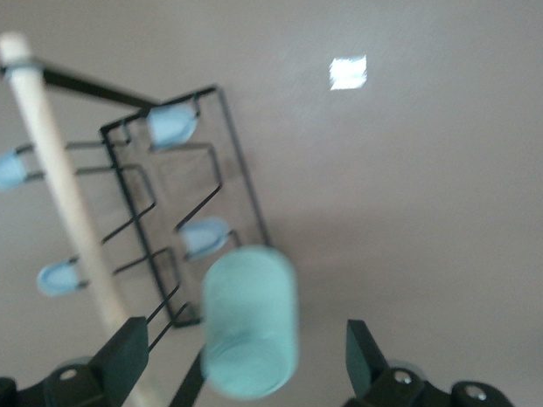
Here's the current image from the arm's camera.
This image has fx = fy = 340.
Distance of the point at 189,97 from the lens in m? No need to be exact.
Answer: 0.33 m
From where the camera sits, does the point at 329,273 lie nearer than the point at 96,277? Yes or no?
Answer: No
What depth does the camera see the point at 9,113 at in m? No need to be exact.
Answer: 0.36 m
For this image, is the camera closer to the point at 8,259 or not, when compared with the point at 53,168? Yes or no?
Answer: No
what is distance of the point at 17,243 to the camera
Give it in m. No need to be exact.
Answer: 0.39 m
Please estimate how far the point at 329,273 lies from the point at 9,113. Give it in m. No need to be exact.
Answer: 0.38 m
